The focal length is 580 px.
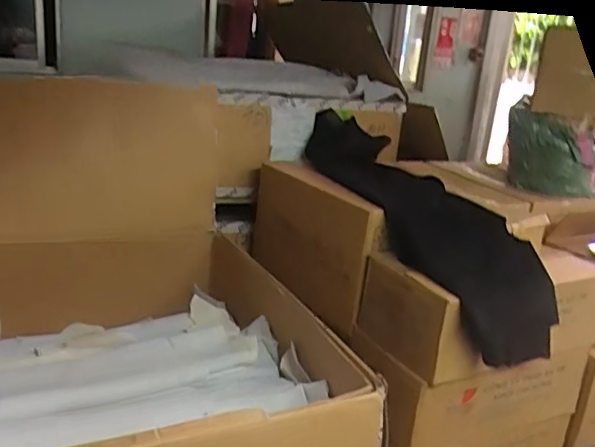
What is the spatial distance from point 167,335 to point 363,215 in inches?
25.54

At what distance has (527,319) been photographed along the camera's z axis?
145.4 centimetres

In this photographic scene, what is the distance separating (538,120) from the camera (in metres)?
2.166

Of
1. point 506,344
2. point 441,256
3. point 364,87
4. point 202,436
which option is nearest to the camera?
point 202,436

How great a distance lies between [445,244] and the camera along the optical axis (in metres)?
1.660

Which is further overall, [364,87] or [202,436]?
[364,87]

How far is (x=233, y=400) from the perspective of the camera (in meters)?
1.463

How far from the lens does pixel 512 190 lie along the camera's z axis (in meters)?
2.284

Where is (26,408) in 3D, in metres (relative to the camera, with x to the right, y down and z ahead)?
(-0.590, 0.403, 1.262)

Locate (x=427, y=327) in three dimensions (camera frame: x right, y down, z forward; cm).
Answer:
(33.1, 26.6, 148.0)

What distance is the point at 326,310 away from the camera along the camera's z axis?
183.6 centimetres

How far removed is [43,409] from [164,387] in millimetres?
302

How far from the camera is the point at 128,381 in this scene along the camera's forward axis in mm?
1432

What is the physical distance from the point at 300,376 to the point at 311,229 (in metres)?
0.436

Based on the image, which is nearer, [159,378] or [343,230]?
[159,378]

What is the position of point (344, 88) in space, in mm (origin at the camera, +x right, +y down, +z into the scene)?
(209, -596, 2558)

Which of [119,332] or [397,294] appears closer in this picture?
[397,294]

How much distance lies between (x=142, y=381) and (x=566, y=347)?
48.77 inches

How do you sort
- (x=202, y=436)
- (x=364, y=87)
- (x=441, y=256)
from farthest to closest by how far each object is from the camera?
(x=364, y=87)
(x=441, y=256)
(x=202, y=436)

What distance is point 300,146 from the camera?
2295 millimetres

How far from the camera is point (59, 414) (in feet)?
4.101

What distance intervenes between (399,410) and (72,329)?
3.532 ft

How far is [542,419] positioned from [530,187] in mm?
901
